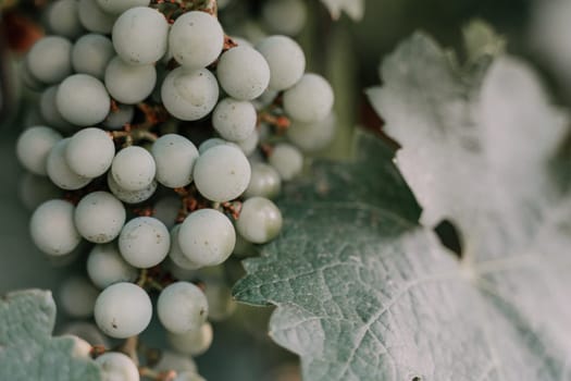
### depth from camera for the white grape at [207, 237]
about 26.2 cm

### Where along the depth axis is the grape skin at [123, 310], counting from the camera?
about 26.2 cm

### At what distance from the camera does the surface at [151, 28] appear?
about 26.1 cm

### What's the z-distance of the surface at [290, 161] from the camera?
about 30.5 cm

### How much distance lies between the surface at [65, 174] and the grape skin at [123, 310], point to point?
about 3.7 cm

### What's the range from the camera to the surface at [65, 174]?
about 27.1 cm

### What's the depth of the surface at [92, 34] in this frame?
about 28.3 cm

